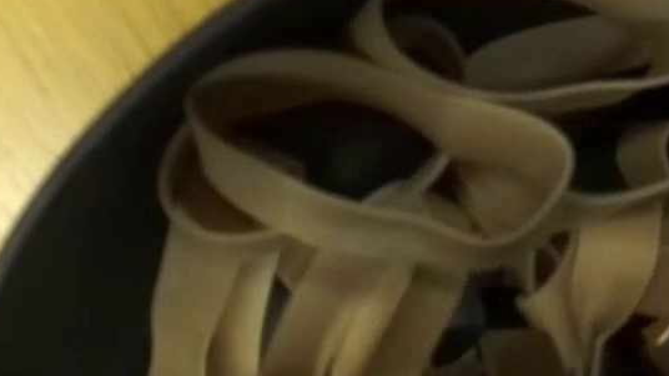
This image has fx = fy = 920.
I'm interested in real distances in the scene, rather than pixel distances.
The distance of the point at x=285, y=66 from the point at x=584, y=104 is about five centimetres.
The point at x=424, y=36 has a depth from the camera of fourteen centimetres.
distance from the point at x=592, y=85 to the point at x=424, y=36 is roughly three centimetres
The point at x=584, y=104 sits fifteen centimetres from the camera.
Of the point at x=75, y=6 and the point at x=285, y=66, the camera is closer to the point at x=285, y=66.
